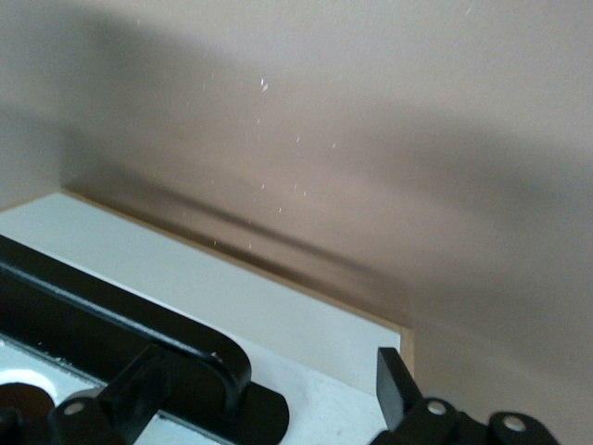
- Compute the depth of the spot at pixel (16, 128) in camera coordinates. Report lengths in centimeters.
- ~31.2 cm
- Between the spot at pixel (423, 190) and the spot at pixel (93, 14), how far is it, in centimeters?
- ~26.1 cm
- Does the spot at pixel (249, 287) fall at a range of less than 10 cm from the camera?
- no
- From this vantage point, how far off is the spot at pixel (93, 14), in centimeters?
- ~25.0 cm
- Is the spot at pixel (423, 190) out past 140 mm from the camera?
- yes
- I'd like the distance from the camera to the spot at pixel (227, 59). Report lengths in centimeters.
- ~23.8 cm
